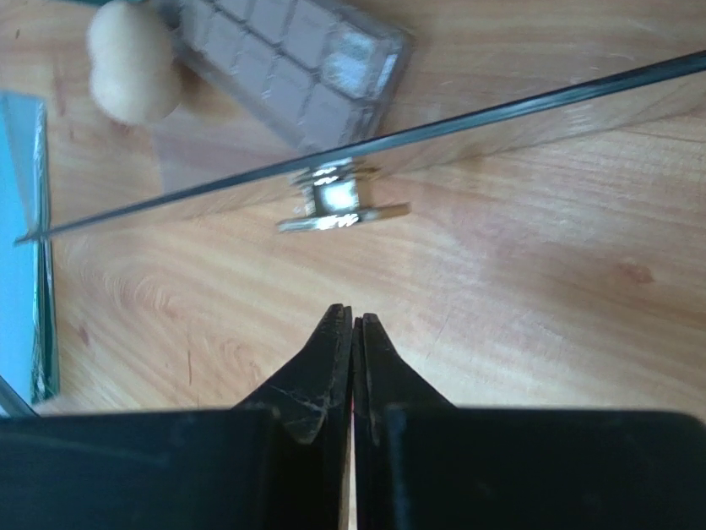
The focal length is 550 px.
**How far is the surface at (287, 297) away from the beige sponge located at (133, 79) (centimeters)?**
11.3 cm.

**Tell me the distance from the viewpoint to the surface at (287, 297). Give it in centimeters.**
24.4 cm.

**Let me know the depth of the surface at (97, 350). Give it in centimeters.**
38.3 cm.

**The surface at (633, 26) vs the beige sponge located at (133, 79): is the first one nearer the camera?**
Yes.

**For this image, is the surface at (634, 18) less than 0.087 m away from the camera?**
No.

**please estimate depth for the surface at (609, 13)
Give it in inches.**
5.6 in.

